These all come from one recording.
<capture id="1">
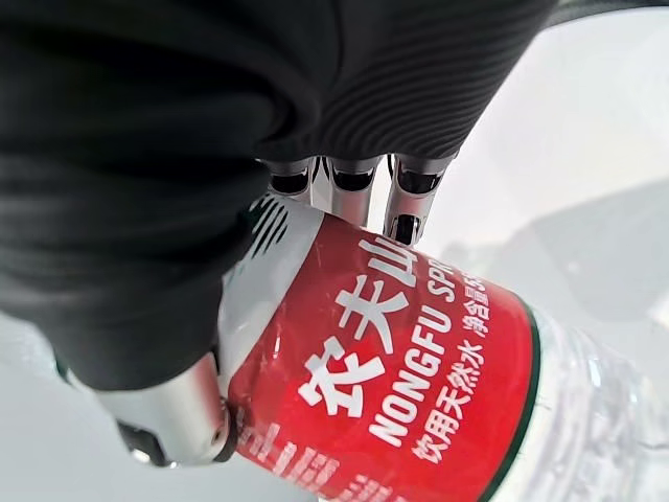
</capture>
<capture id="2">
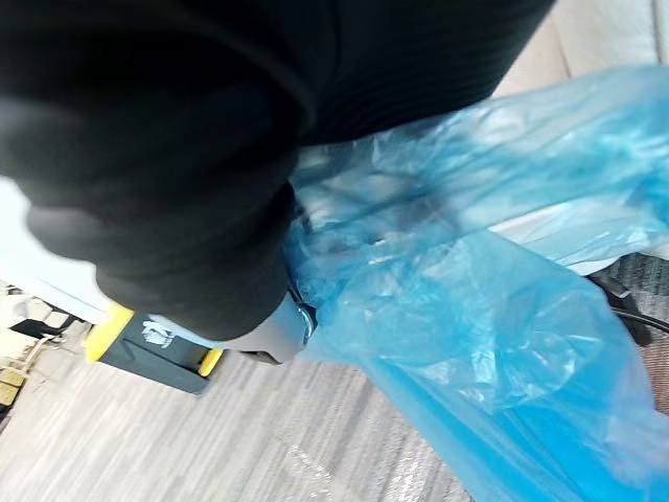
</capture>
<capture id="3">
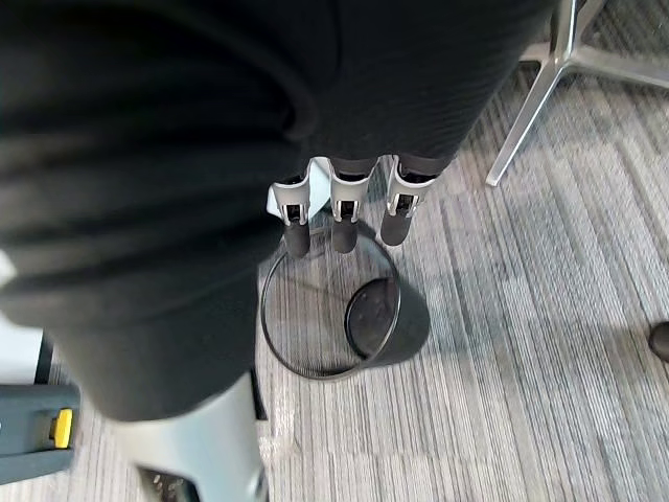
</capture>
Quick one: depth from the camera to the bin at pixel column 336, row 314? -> 0.701 m
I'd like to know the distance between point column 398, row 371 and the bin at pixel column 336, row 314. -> 0.182 m
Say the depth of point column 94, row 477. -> 1.046 m
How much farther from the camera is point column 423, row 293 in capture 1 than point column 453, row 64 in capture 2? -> 0.027 m
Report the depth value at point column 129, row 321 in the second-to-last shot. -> 1.062 m
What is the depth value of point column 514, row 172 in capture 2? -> 0.110 m
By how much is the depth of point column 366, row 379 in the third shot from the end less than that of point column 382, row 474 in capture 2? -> 0.562 m
